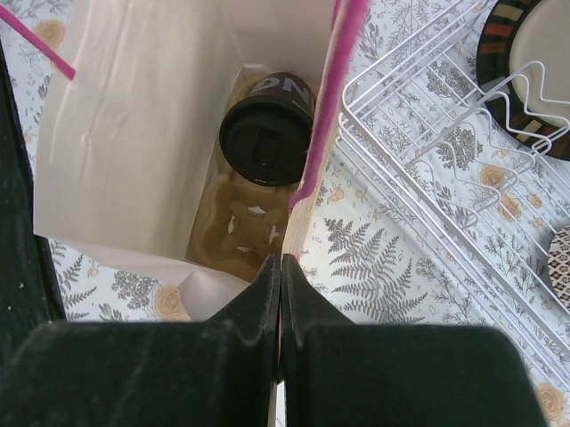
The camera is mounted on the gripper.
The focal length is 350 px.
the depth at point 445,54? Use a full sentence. The distance from the camera to point 445,54 is 45.9 centimeters.
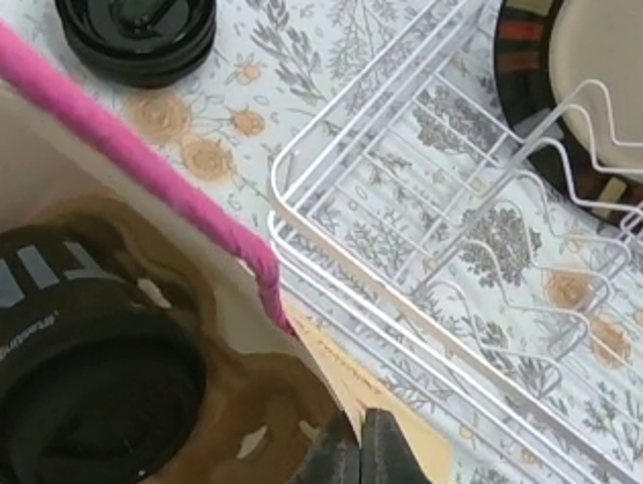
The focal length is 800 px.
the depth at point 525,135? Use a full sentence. The distance from the camera to point 525,135 is 53.6 centimeters.
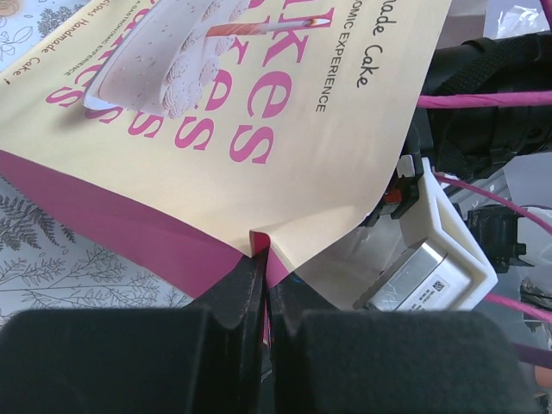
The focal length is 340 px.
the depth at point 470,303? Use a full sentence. The distance from the camera to point 470,303 is 13.3 centimeters.
